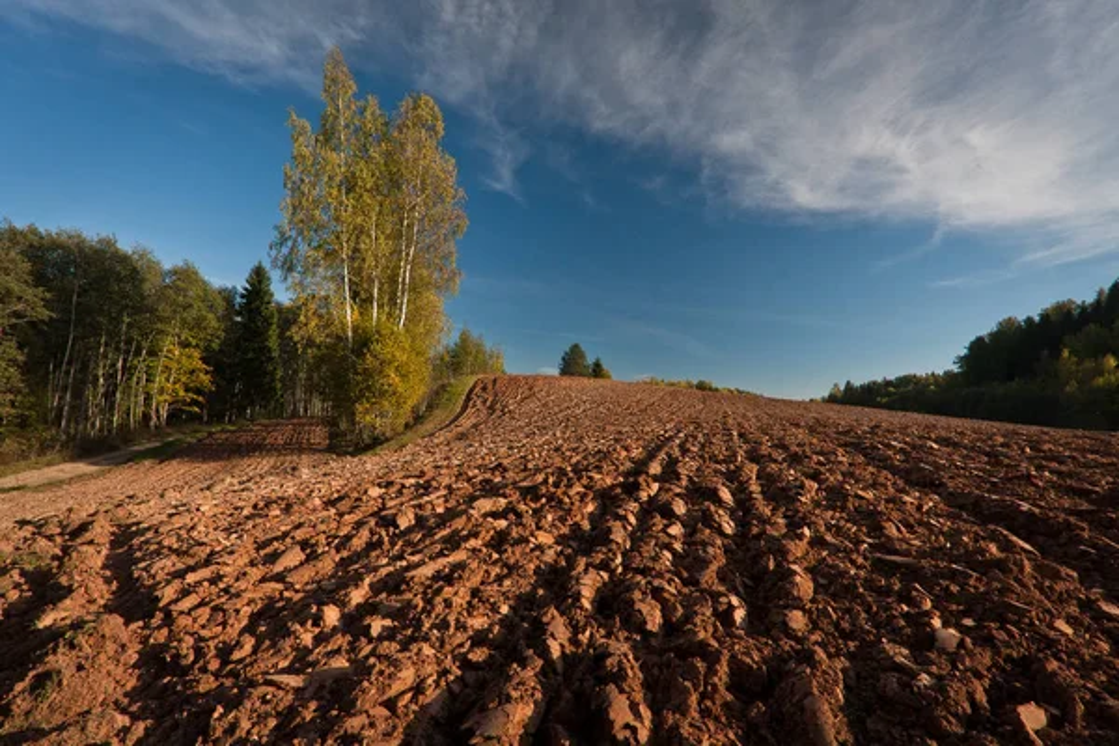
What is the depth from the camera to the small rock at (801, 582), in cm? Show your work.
Opposite edges: (800, 566), (800, 603)
Real size across the line of sight ~ 31.5 cm
Apparent size = 603 - 566 = 37 px
Focal length ~ 440 px
Depth = focal length * real size / apparent size = 440 * 31.5 / 37 = 374.6 cm
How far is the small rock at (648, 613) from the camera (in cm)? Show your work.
Opposite edges: (645, 598), (654, 633)
Real size across the line of sight ~ 29.1 cm
Apparent size = sqrt((654 - 645)**2 + (633 - 598)**2) = 36 px
Depth = focal length * real size / apparent size = 440 * 29.1 / 36 = 355.7 cm
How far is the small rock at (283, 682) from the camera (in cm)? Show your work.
Opposite edges: (263, 679), (308, 681)
Real size across the line of sight ~ 29.5 cm
Apparent size = sqrt((308 - 263)**2 + (681 - 679)**2) = 45 px
Depth = focal length * real size / apparent size = 440 * 29.5 / 45 = 288.4 cm
